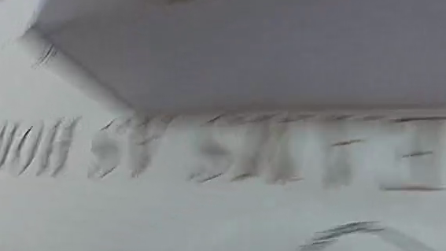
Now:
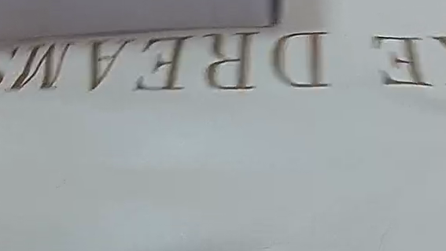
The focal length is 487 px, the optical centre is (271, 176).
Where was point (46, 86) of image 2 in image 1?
[278, 180]
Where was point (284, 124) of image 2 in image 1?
out of view
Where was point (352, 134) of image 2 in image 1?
out of view
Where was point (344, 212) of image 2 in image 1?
out of view
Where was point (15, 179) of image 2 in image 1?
out of view
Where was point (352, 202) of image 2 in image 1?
out of view
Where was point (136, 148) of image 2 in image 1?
out of view
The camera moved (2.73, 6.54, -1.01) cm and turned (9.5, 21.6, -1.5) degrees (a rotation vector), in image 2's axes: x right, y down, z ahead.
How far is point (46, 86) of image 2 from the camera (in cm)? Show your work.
Same point in image 1: (278, 180)
Lens distortion: too large to triangulate
Estimated depth ≈ 17.9 cm
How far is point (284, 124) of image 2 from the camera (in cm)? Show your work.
Same point in image 1: out of view, so can't triangulate
Estimated depth ≈ 16.3 cm
